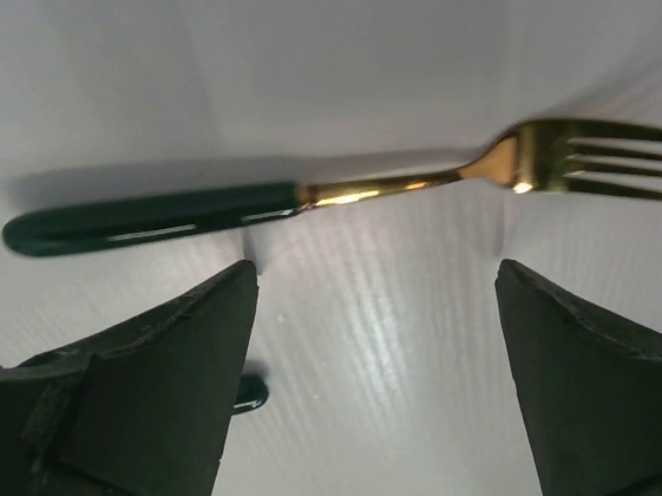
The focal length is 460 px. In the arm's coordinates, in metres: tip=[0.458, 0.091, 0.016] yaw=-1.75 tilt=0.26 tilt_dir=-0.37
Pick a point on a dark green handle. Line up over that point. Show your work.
Dark green handle: at (254, 204)
Spot straight below the gripper: (375, 260)
Offset right in the picture ~ -0.034 m
Offset up in the picture ~ 0.026 m
Picture right, in the arm's axes = (cos(yaw), sin(yaw)) = (cos(-1.75), sin(-1.75)) = (-0.178, -0.984)
Picture up, in the arm's axes = (-sin(yaw), cos(yaw)) = (0.984, -0.178)
Move = offset right * picture right + offset up * picture up = -0.034 * (-0.178, -0.984) + 0.026 * (0.984, -0.178) = (0.032, 0.029) m
Goal = tip + move = (0.458, 0.091) + (0.032, 0.029) = (0.490, 0.120) m
Distance to move = sqrt(0.032**2 + 0.029**2) = 0.043 m
Lined up before moving (within 0.02 m)? 0.043 >= 0.02, so no
